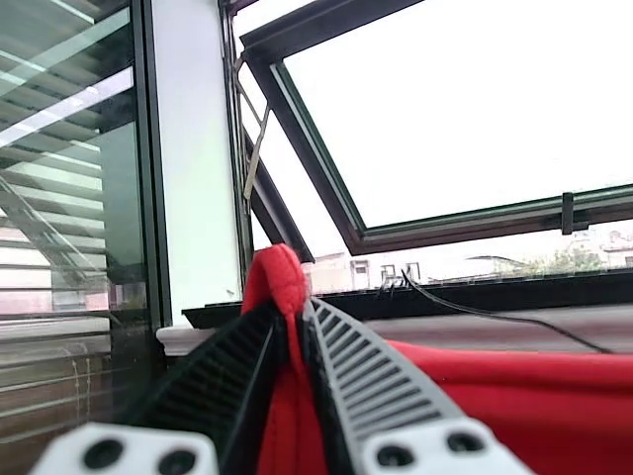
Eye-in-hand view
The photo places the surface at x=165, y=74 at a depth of 64.0 centimetres.
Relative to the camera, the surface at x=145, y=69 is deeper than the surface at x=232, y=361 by 51.7 centimetres.
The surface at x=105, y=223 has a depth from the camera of 56.9 centimetres.
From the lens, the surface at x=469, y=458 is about 7.1 centimetres away.
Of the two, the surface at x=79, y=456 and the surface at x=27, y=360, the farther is the surface at x=27, y=360.
